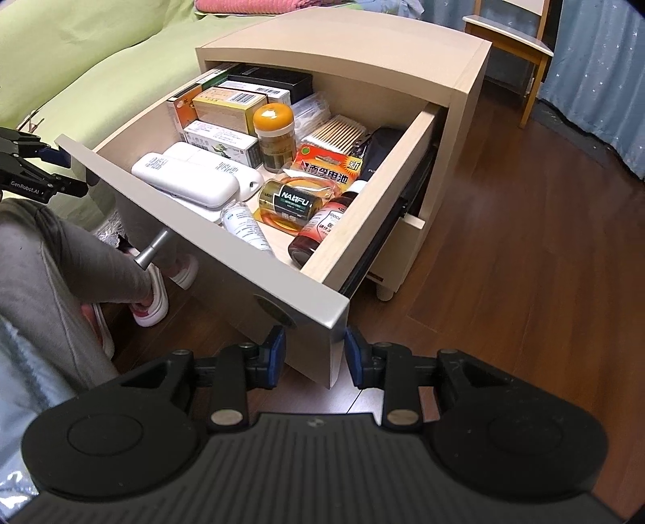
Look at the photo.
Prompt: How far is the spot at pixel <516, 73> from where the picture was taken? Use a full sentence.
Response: From the lens, the spot at pixel <516, 73> is about 120.2 cm away.

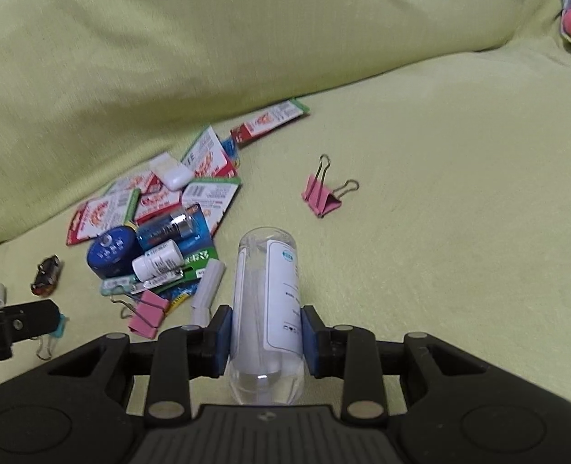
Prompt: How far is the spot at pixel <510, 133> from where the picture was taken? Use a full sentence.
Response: From the lens, the spot at pixel <510, 133> is about 31.9 cm away.

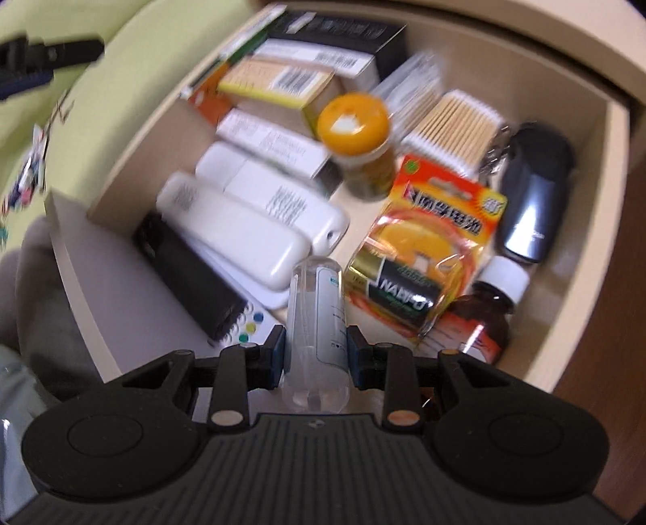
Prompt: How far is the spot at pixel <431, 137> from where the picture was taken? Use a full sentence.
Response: From the lens, the spot at pixel <431, 137> is about 20.4 cm away.

